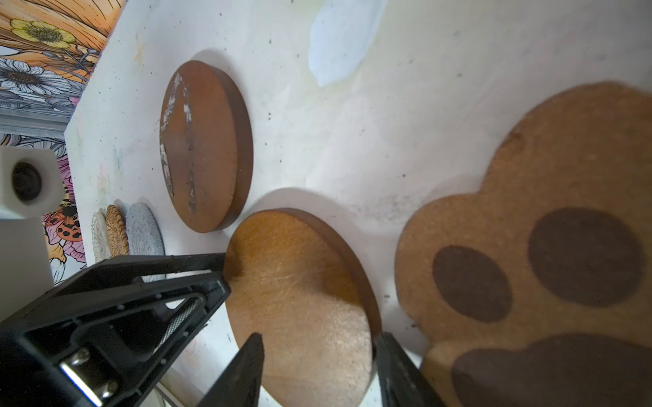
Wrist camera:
The distance from the camera to point column 74, row 74 is 40.6 cm.
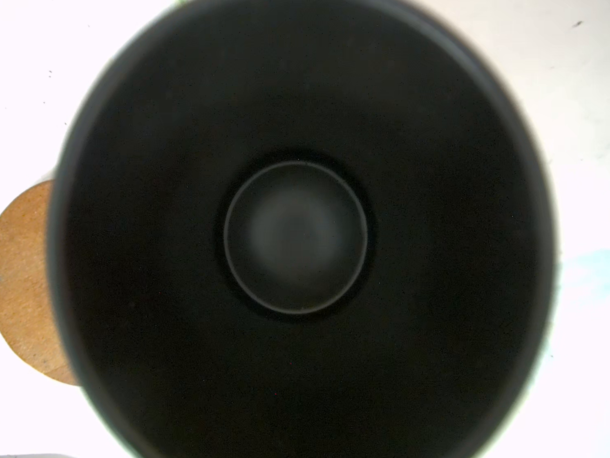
The distance from the camera to point column 42, row 380 is 15.2 cm.
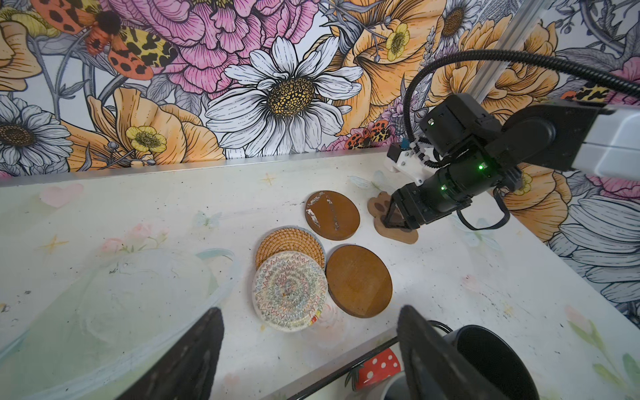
The distance from the camera to point column 480, row 143 is 29.1 cm.
